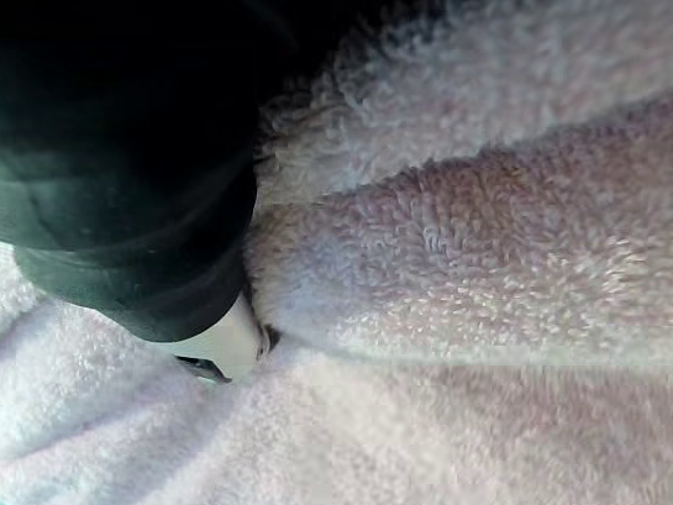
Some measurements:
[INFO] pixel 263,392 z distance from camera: 10.1 centimetres
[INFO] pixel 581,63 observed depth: 7.4 centimetres
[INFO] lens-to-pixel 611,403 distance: 7.6 centimetres
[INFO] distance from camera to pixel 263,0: 5.9 centimetres
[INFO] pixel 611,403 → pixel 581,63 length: 6.8 centimetres
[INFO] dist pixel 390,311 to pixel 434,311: 0.9 centimetres
